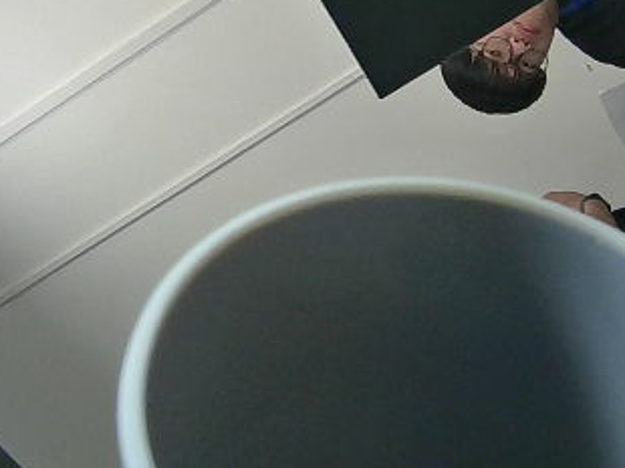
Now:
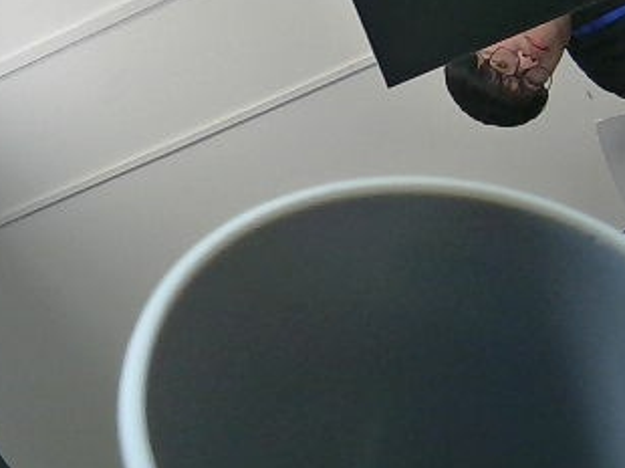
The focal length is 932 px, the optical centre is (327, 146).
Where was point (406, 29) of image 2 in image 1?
[387, 36]
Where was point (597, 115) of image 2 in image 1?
[599, 87]
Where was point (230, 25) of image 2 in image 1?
[225, 53]
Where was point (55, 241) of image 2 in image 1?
[85, 291]
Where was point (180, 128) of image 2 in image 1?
[190, 161]
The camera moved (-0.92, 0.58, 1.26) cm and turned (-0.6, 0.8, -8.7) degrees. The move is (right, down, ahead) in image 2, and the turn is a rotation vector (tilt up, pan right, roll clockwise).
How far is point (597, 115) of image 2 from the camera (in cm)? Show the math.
In image 1: (599, 87)
Lens distortion: small
With the camera's turn undone = (599, 87) rotated by (0.6, -0.8, 8.7) degrees = (592, 118)
Parallax in x = 592 - 597 = -5 px, too small to triangulate
Estimated depth ~ 277.2 cm
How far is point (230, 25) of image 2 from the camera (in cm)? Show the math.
In image 1: (225, 53)
Lens distortion: small
With the camera's turn undone = (225, 53) rotated by (0.6, -0.8, 8.7) degrees = (228, 28)
Parallax in y = 28 - 25 = 3 px, too small to triangulate
Estimated depth ~ 274.2 cm
